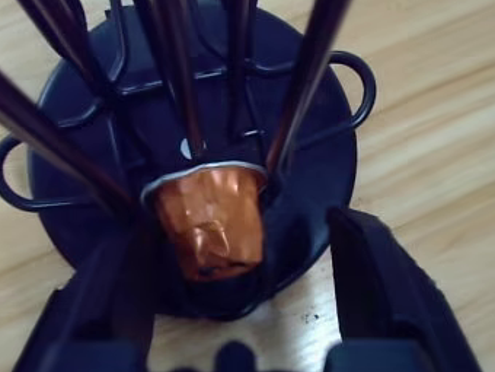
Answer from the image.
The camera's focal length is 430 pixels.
the orange capsule @ (208, 221) real width (mm) ... 26
the orange capsule @ (208, 221) depth estimate (mm) ... 111
